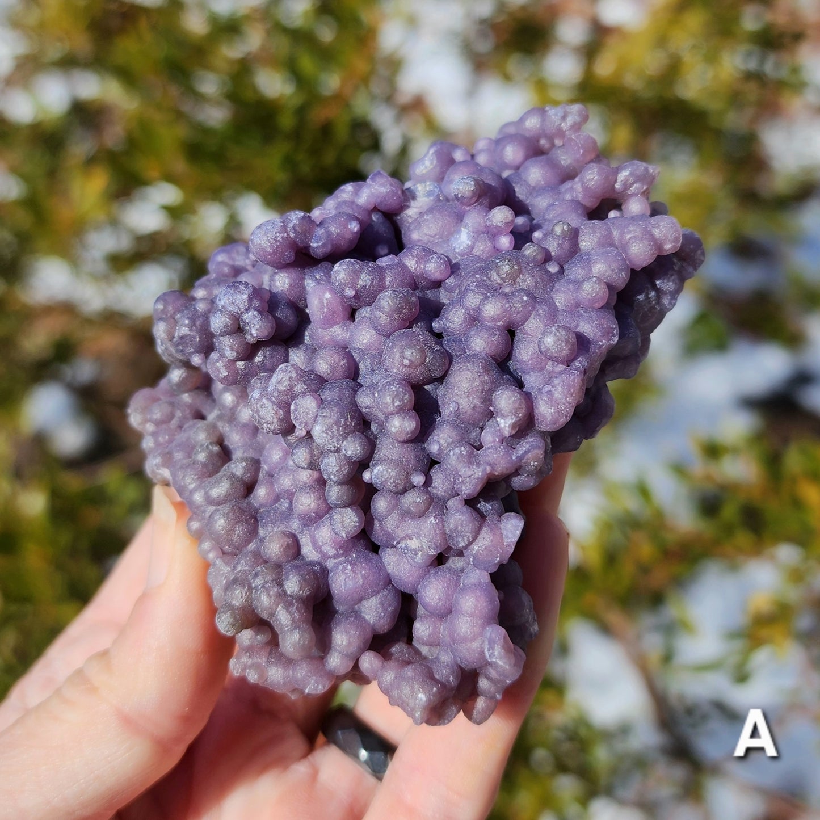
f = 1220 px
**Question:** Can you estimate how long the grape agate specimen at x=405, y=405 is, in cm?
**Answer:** Approximately 9.3 centimetres.

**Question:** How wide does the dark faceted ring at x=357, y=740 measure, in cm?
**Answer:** Approximately 0.7 centimetres.

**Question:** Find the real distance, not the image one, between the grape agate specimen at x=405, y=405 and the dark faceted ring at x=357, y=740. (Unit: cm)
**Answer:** Approximately 8.6 centimetres.

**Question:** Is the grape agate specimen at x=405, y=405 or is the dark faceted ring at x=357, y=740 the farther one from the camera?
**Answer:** The dark faceted ring.

